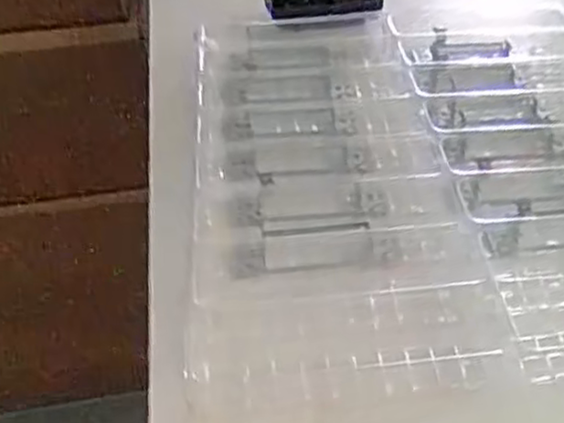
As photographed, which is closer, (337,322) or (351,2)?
(337,322)

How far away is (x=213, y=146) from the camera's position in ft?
1.789

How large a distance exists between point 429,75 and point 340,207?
0.183 metres

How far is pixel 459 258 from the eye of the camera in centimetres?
44.2

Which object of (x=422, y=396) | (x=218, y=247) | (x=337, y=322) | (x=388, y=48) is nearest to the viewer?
(x=422, y=396)

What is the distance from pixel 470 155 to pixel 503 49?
159 millimetres

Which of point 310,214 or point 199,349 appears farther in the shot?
point 310,214

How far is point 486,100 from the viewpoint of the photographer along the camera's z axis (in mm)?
569

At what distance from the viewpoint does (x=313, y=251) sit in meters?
0.455

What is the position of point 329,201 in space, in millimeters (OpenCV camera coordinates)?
(33, -7, 496)

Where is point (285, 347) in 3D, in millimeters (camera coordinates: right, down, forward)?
(2, 76, 401)

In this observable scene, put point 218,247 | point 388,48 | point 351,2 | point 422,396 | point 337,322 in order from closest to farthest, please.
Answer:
point 422,396
point 337,322
point 218,247
point 388,48
point 351,2

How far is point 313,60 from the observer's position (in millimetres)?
626

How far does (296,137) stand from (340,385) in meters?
0.232

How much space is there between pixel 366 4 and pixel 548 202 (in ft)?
0.988

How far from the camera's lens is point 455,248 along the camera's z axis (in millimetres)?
441

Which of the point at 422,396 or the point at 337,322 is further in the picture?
the point at 337,322

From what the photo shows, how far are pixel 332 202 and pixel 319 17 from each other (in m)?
0.257

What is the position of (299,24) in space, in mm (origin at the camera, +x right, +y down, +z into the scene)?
(17, -170, 680)

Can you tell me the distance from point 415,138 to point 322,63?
5.31 inches

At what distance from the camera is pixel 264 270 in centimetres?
45.4

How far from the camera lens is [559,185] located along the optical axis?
49.0 centimetres

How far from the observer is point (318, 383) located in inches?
15.00
